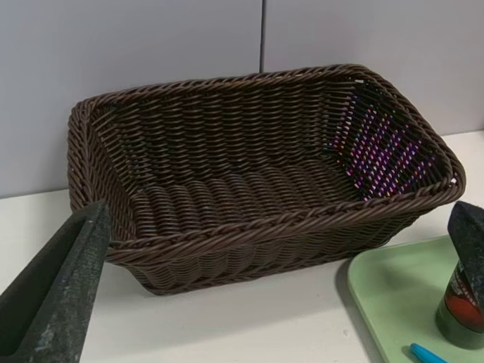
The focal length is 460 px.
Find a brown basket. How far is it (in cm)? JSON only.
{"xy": [263, 174], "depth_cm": 48.5}
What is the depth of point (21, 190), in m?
0.471
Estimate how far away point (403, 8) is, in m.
0.427
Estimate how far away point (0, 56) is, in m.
0.372
